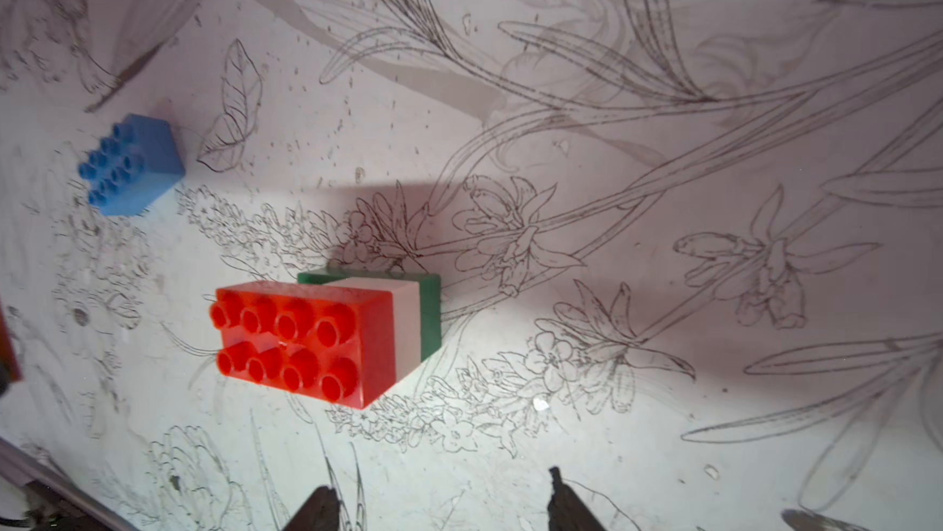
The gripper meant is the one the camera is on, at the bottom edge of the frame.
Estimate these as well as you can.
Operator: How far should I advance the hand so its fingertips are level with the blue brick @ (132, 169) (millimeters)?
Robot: 140 millimeters.
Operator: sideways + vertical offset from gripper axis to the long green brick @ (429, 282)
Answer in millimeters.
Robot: Left 6 millimeters and up 28 millimeters.
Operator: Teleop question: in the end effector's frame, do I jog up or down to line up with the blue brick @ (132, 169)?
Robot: Up.
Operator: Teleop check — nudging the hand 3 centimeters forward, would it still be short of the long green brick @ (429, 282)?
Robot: Yep.
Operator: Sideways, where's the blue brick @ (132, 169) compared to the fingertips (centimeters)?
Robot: Left 16.8 centimeters.
